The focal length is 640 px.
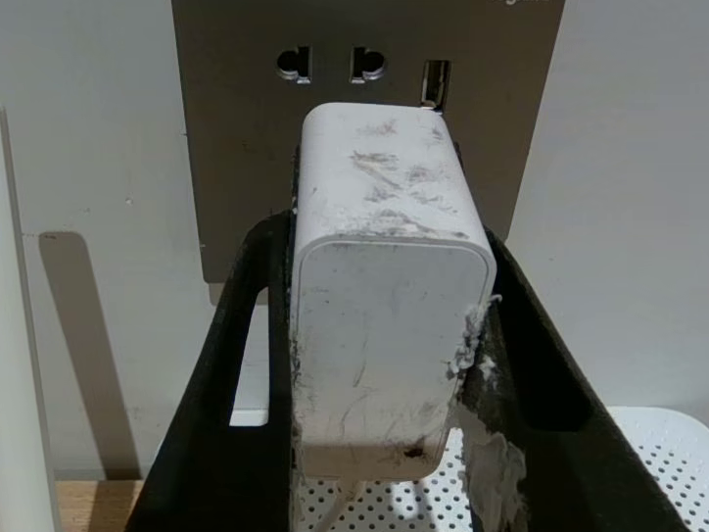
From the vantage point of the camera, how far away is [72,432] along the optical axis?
0.764 ft

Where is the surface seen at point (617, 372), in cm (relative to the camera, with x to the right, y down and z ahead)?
(9.2, 3.8, 23.0)

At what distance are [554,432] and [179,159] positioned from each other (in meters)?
0.124

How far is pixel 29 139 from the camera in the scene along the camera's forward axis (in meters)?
0.164

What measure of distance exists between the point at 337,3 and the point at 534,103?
0.053 metres

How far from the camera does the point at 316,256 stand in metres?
0.088

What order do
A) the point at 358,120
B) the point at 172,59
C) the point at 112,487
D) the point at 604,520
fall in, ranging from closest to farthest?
1. the point at 604,520
2. the point at 358,120
3. the point at 172,59
4. the point at 112,487

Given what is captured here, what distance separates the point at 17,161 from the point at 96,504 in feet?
0.451

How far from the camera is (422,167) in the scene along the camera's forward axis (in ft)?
0.338

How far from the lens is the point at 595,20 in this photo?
15.6cm

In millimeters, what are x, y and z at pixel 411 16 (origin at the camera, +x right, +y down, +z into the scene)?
(12, -55, 140)

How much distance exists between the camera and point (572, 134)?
0.174 metres

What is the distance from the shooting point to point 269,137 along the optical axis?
156 mm

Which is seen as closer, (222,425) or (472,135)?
(222,425)

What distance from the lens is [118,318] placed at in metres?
0.201

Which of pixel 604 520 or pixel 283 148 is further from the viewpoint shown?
pixel 283 148

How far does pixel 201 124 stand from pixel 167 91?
15mm

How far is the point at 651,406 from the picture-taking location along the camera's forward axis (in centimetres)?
24.0

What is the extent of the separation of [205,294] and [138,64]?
0.242 ft

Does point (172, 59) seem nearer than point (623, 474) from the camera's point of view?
No

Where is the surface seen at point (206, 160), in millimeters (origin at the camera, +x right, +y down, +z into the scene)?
(-38, -27, 158)

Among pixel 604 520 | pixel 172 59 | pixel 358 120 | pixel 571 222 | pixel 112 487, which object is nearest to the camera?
pixel 604 520
